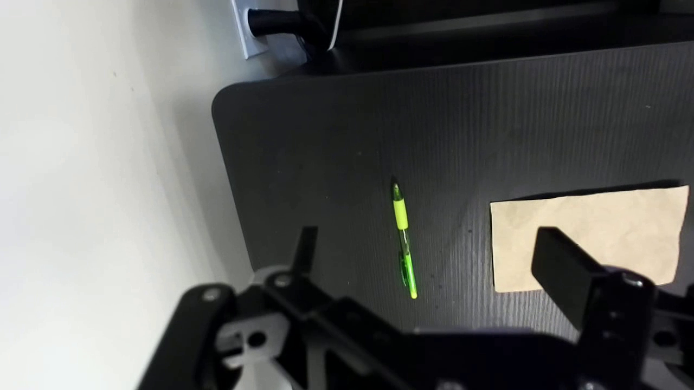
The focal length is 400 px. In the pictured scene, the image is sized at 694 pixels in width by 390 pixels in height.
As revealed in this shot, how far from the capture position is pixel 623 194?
0.369 m

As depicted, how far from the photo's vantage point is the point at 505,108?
34.7 centimetres

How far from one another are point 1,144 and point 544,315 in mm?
524

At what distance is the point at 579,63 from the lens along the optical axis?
0.324 meters

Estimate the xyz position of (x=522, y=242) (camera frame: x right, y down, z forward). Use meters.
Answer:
(0.174, 0.047, 0.401)

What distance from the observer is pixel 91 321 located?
37.3 cm

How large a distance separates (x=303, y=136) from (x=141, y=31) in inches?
8.86

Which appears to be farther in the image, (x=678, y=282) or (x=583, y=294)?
(x=678, y=282)

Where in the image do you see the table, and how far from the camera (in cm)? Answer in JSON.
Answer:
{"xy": [325, 162], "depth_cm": 38.5}

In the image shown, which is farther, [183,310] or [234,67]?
[234,67]

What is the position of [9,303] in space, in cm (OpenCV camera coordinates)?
(-26.0, 8.2, 30.4)

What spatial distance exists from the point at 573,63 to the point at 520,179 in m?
0.108

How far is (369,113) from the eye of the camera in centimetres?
35.9

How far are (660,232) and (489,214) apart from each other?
16.1 centimetres

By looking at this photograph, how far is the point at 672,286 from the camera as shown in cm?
40.6

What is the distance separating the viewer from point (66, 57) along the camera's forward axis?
34.7 centimetres

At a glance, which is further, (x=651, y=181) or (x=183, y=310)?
(x=651, y=181)

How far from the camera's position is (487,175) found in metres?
0.376
